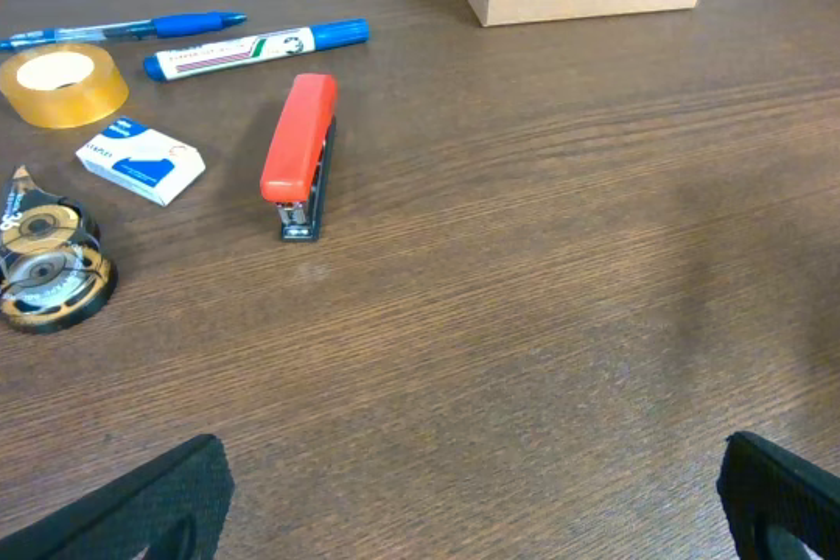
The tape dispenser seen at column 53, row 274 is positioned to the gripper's left.
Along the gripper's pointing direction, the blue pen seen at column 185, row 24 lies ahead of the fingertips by 29.9 cm.
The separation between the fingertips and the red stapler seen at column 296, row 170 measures 17.0 cm.
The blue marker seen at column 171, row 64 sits 32.0 cm from the gripper's fingertips.
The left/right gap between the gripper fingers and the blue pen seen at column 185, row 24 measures 19.5 cm left.
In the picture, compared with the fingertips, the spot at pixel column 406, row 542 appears lower.
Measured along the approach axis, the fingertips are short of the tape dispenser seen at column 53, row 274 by 11.9 cm.
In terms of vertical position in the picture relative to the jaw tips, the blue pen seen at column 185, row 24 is further up.
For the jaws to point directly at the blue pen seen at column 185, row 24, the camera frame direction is up.
